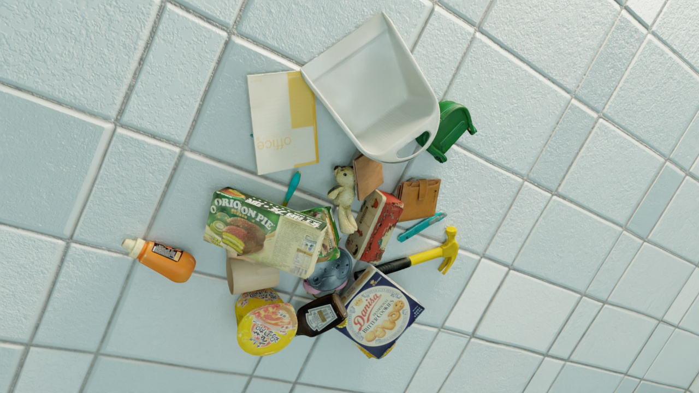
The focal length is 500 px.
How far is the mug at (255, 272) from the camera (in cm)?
111.9
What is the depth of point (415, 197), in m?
1.218
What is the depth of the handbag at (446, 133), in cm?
118.4
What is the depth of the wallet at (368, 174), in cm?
113.9
